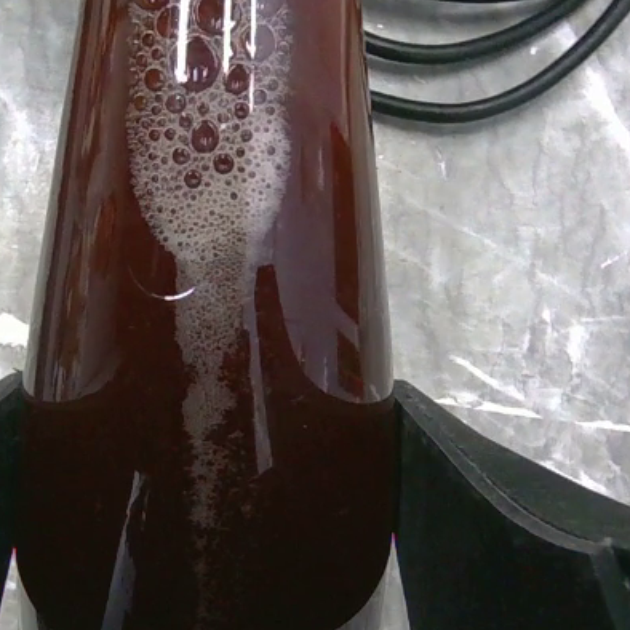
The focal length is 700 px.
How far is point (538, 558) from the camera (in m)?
0.068
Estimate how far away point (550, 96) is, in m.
0.202
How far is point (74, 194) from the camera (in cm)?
10.1
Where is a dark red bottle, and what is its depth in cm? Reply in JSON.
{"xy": [210, 429], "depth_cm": 9.9}
